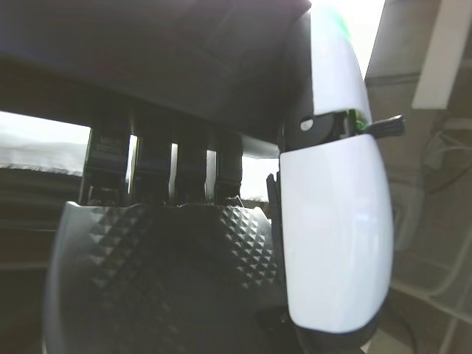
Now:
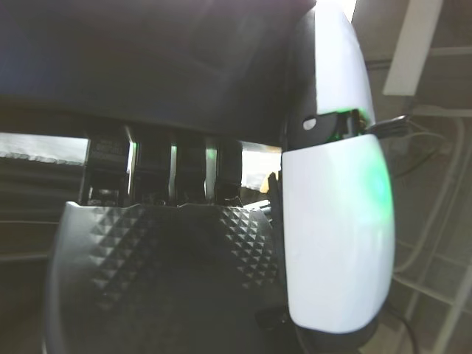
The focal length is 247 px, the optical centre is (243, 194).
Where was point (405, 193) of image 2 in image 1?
[439, 210]
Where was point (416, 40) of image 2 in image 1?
[446, 53]
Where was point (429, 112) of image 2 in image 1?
[463, 125]
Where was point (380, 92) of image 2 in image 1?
[410, 106]
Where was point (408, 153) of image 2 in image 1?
[442, 168]
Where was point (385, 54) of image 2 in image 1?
[413, 68]
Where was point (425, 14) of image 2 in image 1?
[456, 26]
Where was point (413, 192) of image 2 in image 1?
[448, 209]
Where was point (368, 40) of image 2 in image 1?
[395, 54]
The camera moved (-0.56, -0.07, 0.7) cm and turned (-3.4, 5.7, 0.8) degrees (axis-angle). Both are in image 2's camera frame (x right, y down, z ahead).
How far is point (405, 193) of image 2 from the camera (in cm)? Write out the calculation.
Match in image 1: (439, 210)
Lens distortion: too large to triangulate
Estimated depth ≈ 185.4 cm
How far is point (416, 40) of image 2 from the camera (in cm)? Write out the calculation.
Match in image 1: (446, 53)
Lens distortion: too large to triangulate
Estimated depth ≈ 168.1 cm
